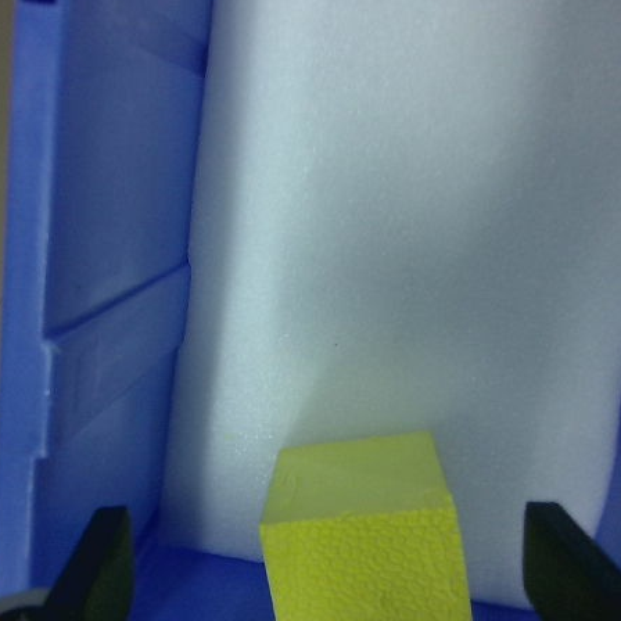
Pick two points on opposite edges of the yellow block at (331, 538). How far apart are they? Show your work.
Actual size: about 5.9 cm
Edge pixels: (263, 547), (456, 524)
Size in pixels = sqrt((456 - 263)^2 + (547 - 524)^2) = 194 px
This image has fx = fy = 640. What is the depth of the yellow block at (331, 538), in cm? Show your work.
Distance from the camera = focal length * actual size / size in pixels = 640 * 5.9 / 194 = 19.5 cm
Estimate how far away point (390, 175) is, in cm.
22.9
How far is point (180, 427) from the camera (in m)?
0.258
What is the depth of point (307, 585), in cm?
20.0
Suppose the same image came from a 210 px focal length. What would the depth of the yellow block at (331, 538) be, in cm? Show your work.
Distance from the camera = focal length * actual size / size in pixels = 210 * 5.9 / 194 = 6.4 cm
